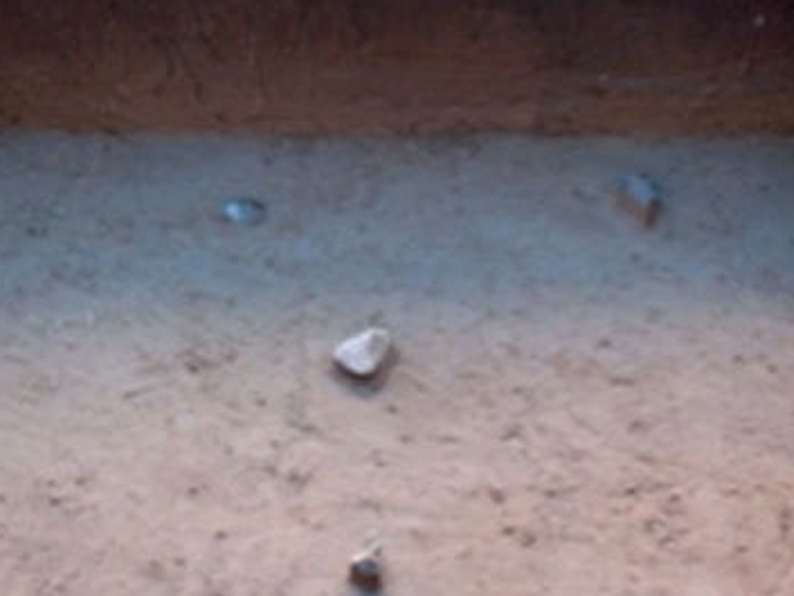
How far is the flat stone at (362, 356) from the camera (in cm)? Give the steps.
Edges: (332, 352), (393, 352)
Physical size ≈ 11.9 cm
Apparent size = 393 - 332 = 61 px
Focal length ≈ 2180 px
Depth = focal length × physical size / apparent size = 2180 × 11.9 / 61 = 425.3 cm
